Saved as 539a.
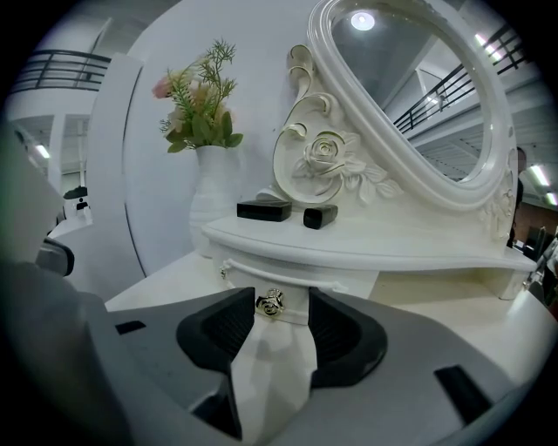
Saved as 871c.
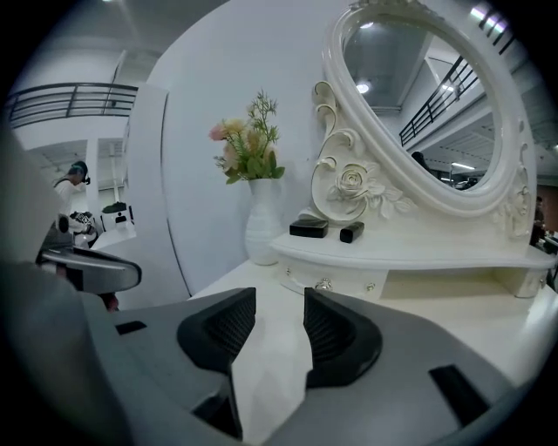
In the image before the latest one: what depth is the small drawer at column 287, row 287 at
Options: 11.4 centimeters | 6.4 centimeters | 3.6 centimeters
11.4 centimeters
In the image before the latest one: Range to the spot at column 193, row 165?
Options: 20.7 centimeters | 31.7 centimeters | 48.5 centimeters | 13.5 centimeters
31.7 centimeters
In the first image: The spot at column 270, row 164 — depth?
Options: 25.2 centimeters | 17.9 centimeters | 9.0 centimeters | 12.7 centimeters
25.2 centimeters
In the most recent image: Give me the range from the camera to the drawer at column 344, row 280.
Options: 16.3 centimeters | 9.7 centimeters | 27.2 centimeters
16.3 centimeters
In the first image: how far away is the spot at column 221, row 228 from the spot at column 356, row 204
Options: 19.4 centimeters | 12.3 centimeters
19.4 centimeters
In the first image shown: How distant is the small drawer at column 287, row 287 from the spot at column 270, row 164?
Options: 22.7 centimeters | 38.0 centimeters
22.7 centimeters
